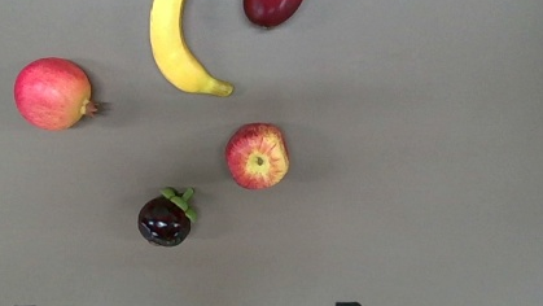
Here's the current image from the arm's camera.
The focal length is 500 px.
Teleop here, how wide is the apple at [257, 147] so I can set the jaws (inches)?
2.6 in.
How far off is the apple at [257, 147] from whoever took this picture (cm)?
52.8 cm.
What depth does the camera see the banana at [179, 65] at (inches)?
21.0 in.
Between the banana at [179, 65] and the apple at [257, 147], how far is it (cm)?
11.9 cm.
